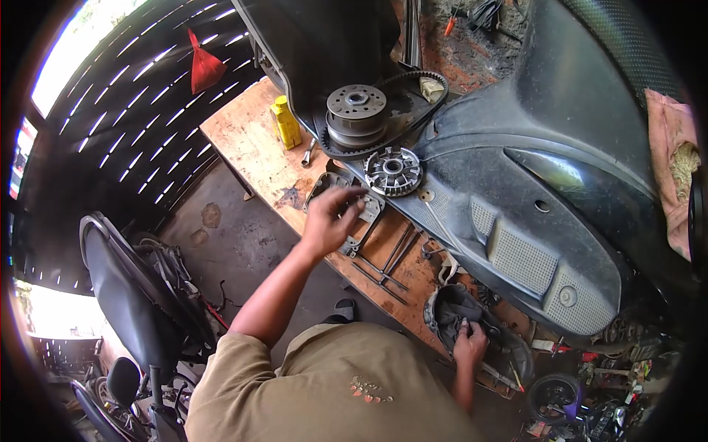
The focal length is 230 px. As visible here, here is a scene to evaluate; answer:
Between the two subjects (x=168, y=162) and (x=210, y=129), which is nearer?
(x=210, y=129)

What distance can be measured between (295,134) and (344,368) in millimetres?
632

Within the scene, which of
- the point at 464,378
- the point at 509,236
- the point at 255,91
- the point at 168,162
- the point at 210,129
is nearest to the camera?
the point at 509,236

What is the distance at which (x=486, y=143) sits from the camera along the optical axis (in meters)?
0.251

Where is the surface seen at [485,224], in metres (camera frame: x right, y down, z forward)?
(0.172, 0.002, 0.279)

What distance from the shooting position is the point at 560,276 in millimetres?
207

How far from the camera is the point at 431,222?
0.346 m

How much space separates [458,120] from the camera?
30.3 cm

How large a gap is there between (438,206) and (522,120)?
192 mm

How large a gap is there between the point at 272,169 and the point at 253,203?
2.683 feet

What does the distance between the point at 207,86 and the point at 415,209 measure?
1.301 metres

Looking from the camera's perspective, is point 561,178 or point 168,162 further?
point 168,162

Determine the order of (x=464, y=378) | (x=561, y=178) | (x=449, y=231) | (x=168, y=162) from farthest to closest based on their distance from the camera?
(x=168, y=162) > (x=464, y=378) > (x=449, y=231) > (x=561, y=178)

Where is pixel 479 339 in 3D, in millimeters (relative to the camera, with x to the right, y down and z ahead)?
(271, 264, 413)

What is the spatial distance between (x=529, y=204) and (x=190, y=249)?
5.693ft

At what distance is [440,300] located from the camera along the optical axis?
1.751 feet

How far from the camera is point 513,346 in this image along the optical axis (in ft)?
1.728

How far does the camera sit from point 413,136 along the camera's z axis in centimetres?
44.6

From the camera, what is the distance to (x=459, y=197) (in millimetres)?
334

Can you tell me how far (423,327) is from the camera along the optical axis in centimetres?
58.6

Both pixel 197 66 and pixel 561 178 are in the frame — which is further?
pixel 197 66

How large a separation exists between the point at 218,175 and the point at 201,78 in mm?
764

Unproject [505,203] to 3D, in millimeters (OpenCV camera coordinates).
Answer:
(194, -25, 258)
